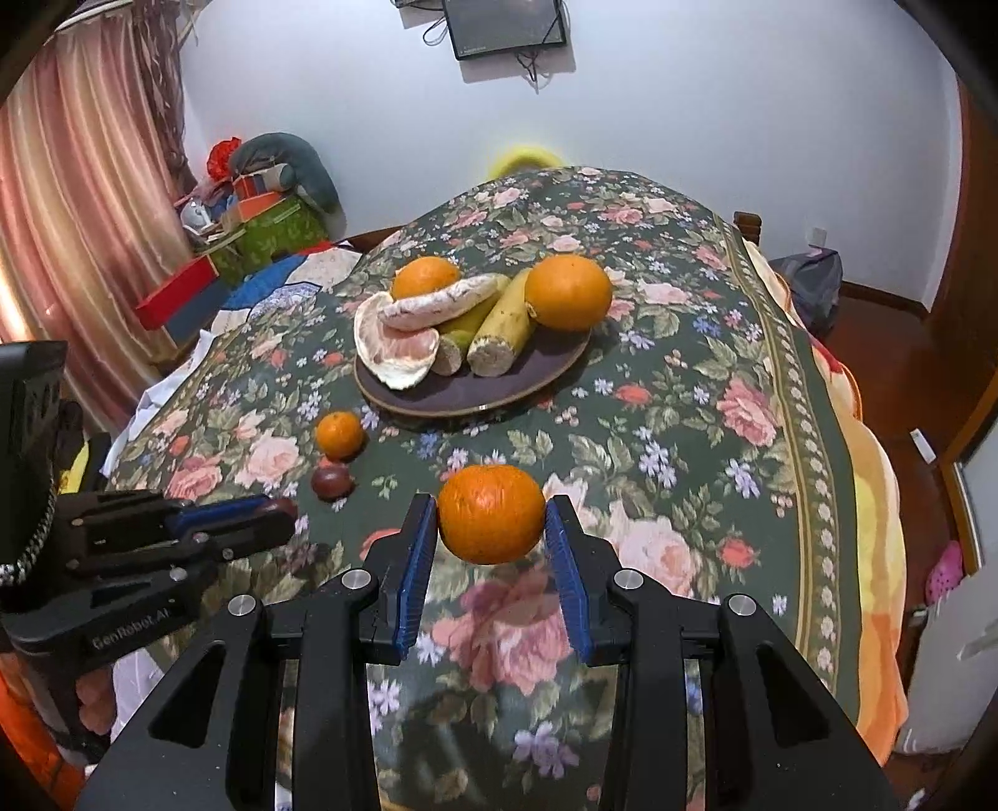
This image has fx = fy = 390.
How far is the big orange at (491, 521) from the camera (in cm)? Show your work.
Physical span: about 3.1 cm
Endpoints: (491, 465), (491, 564)
Apparent span = 564 - 465 = 99 px
Distance = focal length * physical span / apparent span = 390 * 3.1 / 99 = 12.2 cm
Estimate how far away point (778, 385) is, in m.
0.242
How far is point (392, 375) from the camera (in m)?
0.276
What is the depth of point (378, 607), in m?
0.072
